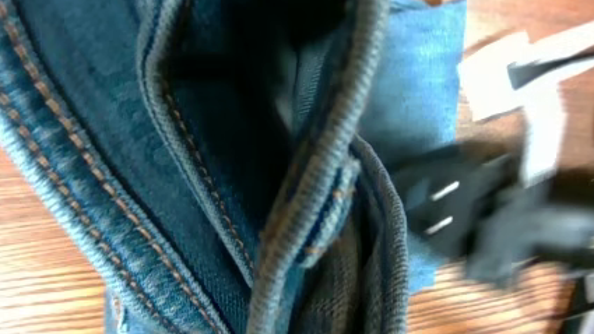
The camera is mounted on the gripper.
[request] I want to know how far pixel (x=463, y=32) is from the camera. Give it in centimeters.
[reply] approx. 34.2 cm
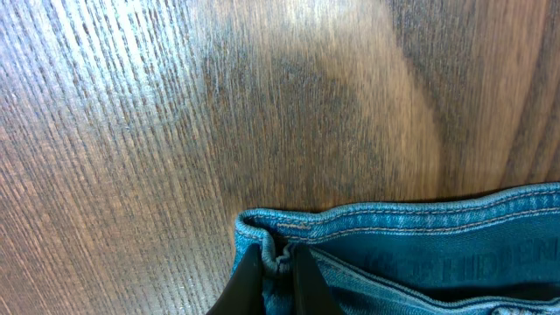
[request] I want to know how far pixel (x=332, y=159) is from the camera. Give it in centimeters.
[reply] approx. 9.4 cm
